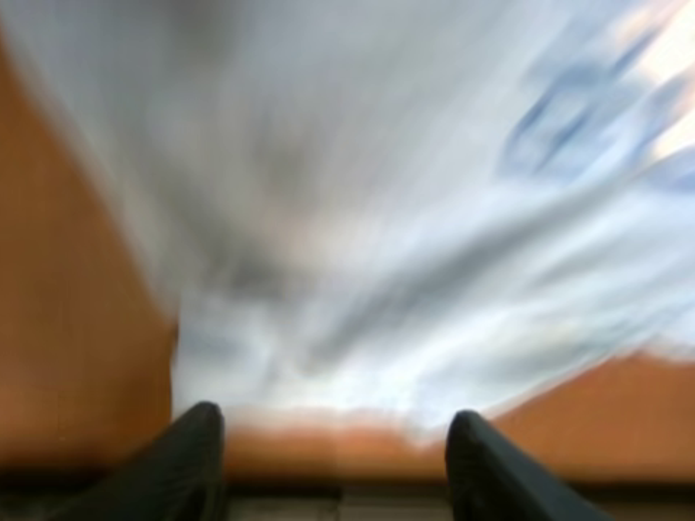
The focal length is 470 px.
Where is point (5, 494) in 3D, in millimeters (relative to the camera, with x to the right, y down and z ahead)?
(-188, 129, 252)

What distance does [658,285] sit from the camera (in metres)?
0.203

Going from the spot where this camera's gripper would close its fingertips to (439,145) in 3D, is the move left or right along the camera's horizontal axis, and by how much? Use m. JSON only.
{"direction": "right", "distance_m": 0.032}

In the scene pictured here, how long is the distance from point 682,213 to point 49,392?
0.952 ft

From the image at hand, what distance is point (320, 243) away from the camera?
177mm

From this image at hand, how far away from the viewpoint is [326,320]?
0.675 feet

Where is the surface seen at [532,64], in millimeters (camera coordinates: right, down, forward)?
(54, -57, 137)

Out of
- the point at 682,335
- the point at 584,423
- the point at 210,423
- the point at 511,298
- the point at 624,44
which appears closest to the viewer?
the point at 210,423

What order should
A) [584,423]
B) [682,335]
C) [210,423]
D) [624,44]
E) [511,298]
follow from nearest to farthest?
[210,423] → [624,44] → [511,298] → [682,335] → [584,423]

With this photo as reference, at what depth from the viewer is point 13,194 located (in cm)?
15.5

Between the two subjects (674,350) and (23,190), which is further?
(674,350)

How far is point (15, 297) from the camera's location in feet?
0.608

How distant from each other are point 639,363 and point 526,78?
0.580 feet

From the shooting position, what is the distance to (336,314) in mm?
203

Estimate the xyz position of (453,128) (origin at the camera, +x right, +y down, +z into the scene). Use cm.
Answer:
(3.4, -4.2, 14.9)

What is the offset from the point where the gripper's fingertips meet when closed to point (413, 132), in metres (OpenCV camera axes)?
(0.024, -0.074, 0.054)

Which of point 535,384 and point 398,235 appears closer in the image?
point 398,235

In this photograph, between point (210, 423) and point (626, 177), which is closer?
point (210, 423)

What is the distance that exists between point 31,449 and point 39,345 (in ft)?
0.332

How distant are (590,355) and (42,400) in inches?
10.82

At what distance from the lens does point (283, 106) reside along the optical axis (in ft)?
0.463

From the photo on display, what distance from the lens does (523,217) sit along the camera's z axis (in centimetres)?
17.4

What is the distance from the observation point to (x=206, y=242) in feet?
0.569

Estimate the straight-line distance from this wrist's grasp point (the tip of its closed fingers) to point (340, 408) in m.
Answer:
0.163

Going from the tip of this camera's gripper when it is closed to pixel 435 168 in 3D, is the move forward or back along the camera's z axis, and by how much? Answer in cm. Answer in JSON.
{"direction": "forward", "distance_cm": 6.3}

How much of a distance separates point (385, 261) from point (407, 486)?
0.205m

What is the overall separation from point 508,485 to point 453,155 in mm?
112
